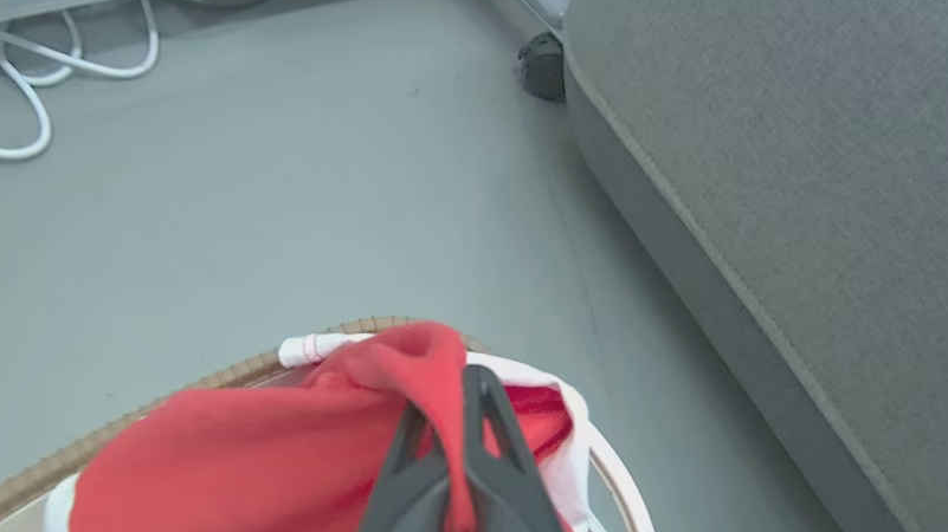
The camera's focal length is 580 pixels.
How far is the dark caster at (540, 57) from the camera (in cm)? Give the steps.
Physical span ~ 6.3 cm
Endpoints: (540, 33), (542, 99)
Span in the image = sqrt((542 - 540)**2 + (99 - 33)**2) = 66 px
Depth = focal length * physical span / span in the image = 580 * 6.3 / 66 = 55.4 cm
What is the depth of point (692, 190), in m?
0.379
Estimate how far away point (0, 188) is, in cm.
42.6
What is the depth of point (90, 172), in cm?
44.8
